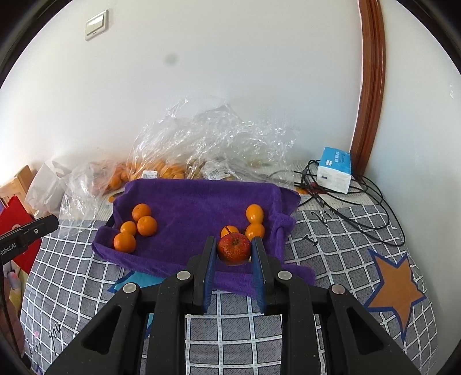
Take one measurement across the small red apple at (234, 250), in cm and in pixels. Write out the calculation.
Actual size ≈ 2.2 cm
Opposite edges: (234, 232), (234, 265)
Size in the image = 265 − 232 = 33 px
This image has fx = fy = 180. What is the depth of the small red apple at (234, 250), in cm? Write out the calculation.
Depth = focal length × actual size / size in the image = 180 × 2.2 / 33 = 12.0 cm
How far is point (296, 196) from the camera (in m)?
0.354
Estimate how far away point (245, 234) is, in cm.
28.9
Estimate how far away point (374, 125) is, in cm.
38.5
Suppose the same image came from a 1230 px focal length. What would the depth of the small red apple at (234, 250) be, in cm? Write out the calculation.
Depth = focal length × actual size / size in the image = 1230 × 2.2 / 33 = 82.0 cm
